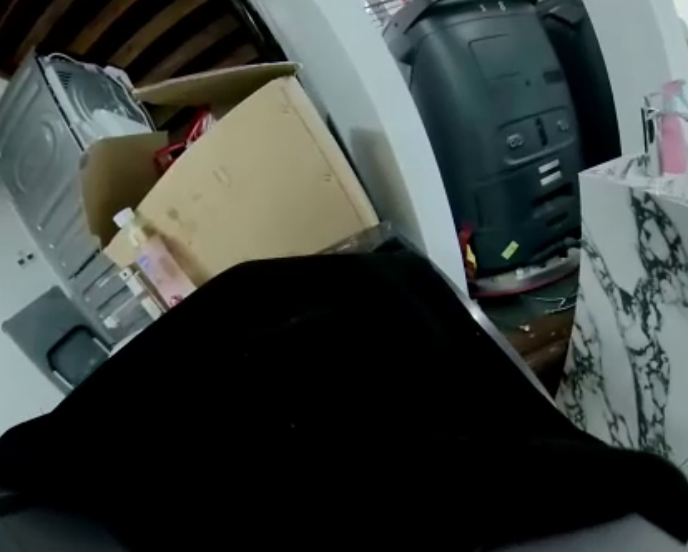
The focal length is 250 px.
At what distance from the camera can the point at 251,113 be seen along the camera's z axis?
0.33 m

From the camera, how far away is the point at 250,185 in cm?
38.9

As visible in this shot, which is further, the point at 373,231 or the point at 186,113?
the point at 186,113

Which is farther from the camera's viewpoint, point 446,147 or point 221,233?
point 446,147

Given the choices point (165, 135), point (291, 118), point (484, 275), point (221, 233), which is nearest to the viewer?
point (291, 118)

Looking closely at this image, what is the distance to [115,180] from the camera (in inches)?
17.36

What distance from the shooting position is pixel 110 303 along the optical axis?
0.74 m

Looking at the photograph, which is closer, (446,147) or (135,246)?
(135,246)

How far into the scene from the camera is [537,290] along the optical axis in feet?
2.67

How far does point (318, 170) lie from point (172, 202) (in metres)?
0.26

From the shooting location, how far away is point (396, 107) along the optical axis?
1.812 feet

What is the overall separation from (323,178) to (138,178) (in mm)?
562

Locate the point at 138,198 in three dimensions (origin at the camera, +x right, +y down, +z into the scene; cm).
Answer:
(-56.6, -23.4, 55.8)

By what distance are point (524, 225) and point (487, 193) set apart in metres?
0.17

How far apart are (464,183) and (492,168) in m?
0.10

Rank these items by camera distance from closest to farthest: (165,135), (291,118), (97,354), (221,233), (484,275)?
(291,118) → (221,233) → (165,135) → (484,275) → (97,354)

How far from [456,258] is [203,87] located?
0.74 metres

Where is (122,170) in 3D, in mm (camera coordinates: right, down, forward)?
(-538, -282, 463)

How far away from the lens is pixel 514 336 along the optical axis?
0.75 m

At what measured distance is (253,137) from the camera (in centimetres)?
35.0

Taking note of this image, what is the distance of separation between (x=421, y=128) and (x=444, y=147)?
23.8 centimetres

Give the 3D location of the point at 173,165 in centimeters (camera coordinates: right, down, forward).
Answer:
(-27.6, -19.3, 34.7)

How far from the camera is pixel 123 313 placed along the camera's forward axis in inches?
14.28
